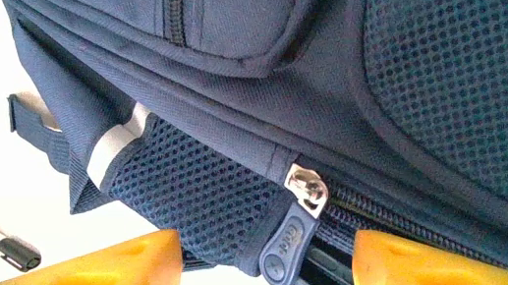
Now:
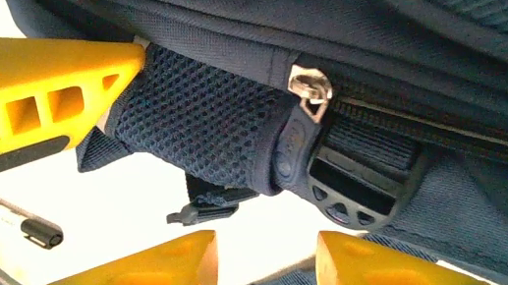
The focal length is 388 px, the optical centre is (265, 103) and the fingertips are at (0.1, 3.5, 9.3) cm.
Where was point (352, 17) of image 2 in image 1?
[350, 131]
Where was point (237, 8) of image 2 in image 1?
[244, 101]
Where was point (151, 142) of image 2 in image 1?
[143, 209]
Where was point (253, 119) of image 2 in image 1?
[249, 210]
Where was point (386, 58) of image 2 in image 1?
[379, 174]
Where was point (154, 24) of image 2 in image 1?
[161, 98]
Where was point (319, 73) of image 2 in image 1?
[317, 176]
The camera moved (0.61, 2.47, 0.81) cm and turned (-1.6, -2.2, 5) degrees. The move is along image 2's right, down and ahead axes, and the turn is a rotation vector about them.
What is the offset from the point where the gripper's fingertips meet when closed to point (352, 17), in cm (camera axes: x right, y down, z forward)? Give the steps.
In image 1: (350, 131)
Lens distortion: small
Corrected for the turn = (350, 131) rotated by (1.6, 2.2, -5) degrees = (367, 112)
Parallax in y = 112 − 17 = 95 px
Pixels from centre = 112 − 103 = 9 px
Depth = (focal length × move down − pixels from centre × move ahead) / parallax = (388 × 2.47 − 9 × 0.81) / 95 = (958.36 − 7.29) / 95 = 951.07 / 95 = 10.0 cm
Right of the camera = (x − centre x) × depth / focal length = (352 − 265) × 10.0 / 388 = 2.2 cm
Down from the camera = (y − centre y) × depth / focal length = (17 − 103) × 10.0 / 388 = -2.2 cm
From the fingertips = (right, down, depth) − fingertips = (2.2, -2.2, 10.0) − (0.1, 3.5, 9.3) = (2.1, -5.7, 0.7) cm
Between the fingers? no
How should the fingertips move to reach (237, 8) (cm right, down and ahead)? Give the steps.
In image 1: (244, 101)
Lens distortion: small
Corrected for the turn = (244, 101) rotated by (1.6, 2.2, -5) degrees = (258, 91)
Parallax in y = 91 − 8 = 83 px
Pixels from centre = 91 − 103 = -12 px
Depth = (focal length × move down − pixels from centre × move ahead) / parallax = (388 × 2.47 − (-12) × 0.81) / 83 = (958.36 − (-9.72)) / 83 = 968.08 / 83 = 11.7 cm
Right of the camera = (x − centre x) × depth / focal length = (237 − 265) × 11.7 / 388 = -0.8 cm
Down from the camera = (y − centre y) × depth / focal length = (8 − 103) × 11.7 / 388 = -2.9 cm
From the fingertips = (right, down, depth) − fingertips = (-0.8, -2.9, 11.7) − (0.1, 3.5, 9.3) = (-0.9, -6.4, 2.4) cm
Between the fingers? no
